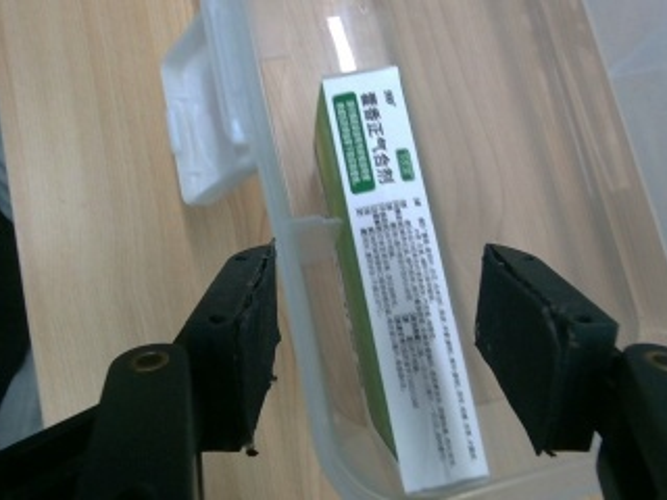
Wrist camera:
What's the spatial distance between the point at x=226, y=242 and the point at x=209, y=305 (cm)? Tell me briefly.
approx 16.8 centimeters
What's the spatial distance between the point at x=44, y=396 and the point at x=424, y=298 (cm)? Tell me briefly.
approx 19.6 centimeters
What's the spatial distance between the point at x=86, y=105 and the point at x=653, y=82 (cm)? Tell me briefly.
approx 33.1 centimeters
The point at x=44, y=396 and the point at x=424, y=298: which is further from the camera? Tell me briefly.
The point at x=44, y=396 is more distant.
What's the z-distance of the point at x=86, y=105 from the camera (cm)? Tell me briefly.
24.9 centimeters.
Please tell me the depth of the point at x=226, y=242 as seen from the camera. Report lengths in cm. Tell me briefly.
Looks like 24.1 centimeters.
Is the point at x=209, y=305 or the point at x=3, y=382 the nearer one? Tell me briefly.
That would be the point at x=209, y=305.
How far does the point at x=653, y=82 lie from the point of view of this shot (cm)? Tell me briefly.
27.0 centimeters, roughly.
